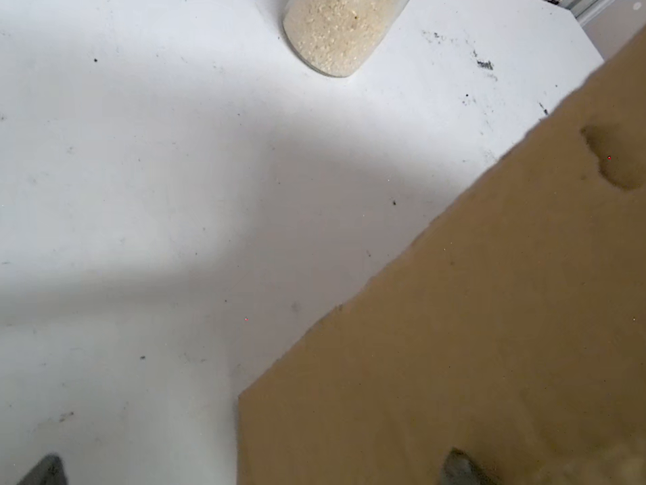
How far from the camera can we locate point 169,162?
20.0 centimetres

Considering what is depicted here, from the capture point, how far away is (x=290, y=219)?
231 millimetres

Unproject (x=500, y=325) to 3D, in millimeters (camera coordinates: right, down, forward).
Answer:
(33, 15, 97)

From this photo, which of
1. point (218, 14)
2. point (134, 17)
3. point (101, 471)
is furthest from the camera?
point (218, 14)

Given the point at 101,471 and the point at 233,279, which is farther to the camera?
the point at 233,279

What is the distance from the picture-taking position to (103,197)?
0.573 feet

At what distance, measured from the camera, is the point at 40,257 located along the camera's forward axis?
0.152 metres

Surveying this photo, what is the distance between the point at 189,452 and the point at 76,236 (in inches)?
3.34

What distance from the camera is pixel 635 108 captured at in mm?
83

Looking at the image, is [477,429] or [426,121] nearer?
[477,429]

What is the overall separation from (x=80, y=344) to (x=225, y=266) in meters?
0.067

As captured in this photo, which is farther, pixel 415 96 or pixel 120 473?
pixel 415 96

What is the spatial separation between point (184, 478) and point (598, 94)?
15.3 centimetres

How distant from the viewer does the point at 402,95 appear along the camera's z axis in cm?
34.3

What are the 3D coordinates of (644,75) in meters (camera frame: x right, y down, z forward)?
(0.052, -0.026, 0.083)

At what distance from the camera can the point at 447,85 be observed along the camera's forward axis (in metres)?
0.393

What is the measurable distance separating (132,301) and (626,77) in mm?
155

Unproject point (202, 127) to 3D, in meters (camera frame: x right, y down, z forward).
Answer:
(-0.061, -0.054, 0.220)

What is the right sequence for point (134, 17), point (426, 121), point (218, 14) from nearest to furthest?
point (134, 17), point (218, 14), point (426, 121)

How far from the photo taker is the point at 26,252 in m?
0.149

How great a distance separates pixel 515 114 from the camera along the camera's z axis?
442 millimetres

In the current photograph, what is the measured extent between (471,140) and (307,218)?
0.194 m
